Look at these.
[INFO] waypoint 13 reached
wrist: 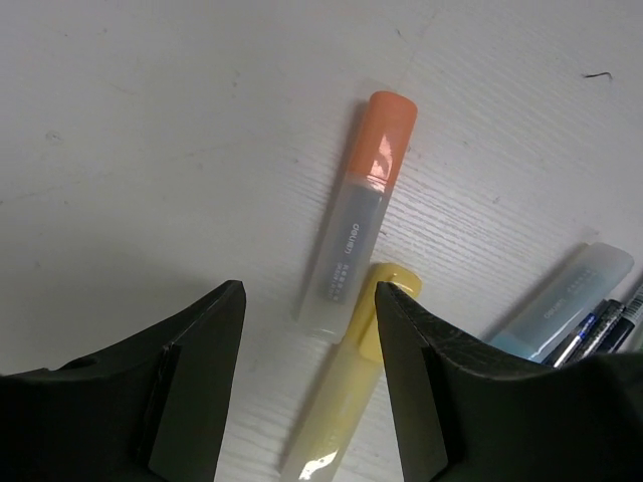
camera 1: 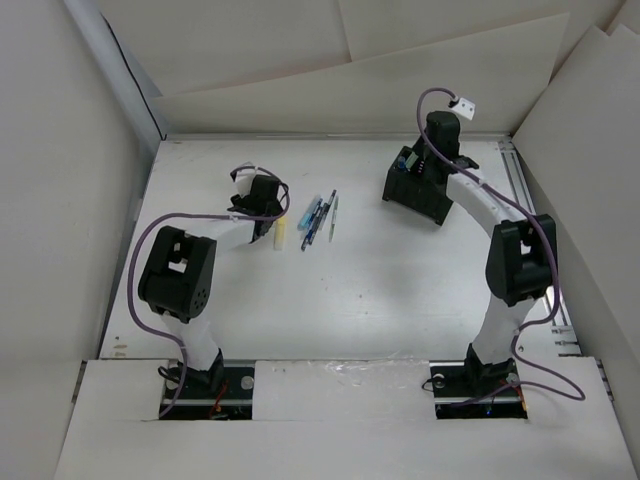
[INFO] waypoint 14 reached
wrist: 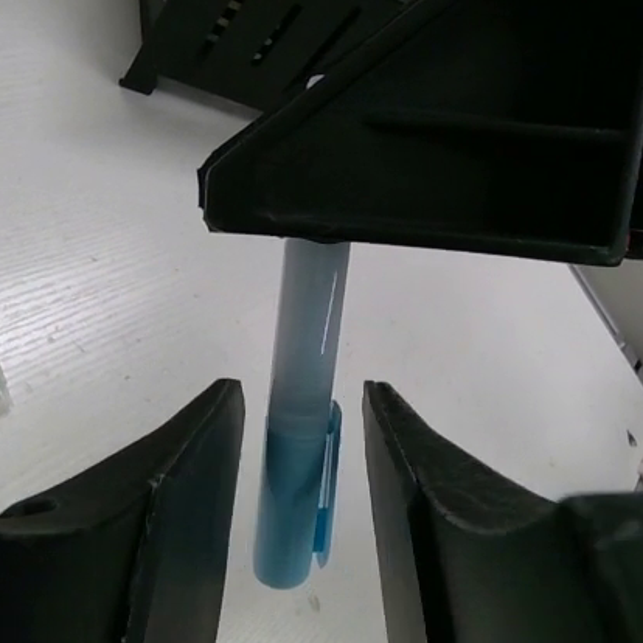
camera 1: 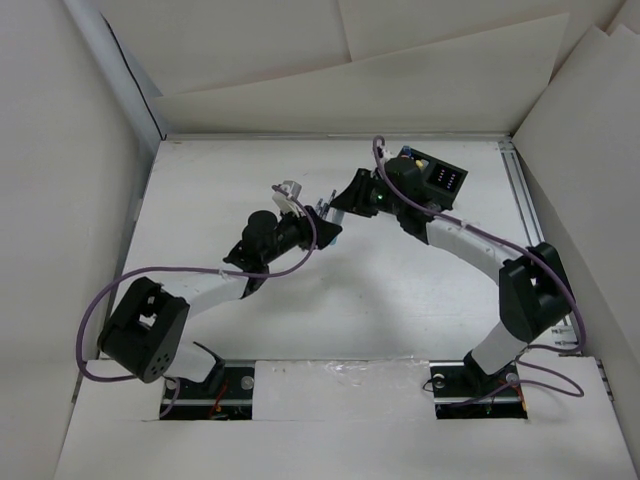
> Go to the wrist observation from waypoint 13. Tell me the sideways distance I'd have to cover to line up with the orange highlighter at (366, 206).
Right: 1.0 inches.
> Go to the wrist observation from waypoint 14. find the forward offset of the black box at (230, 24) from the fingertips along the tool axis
10.1 inches.
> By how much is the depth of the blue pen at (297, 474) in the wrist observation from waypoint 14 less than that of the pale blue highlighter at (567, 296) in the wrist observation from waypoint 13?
2.3 inches.
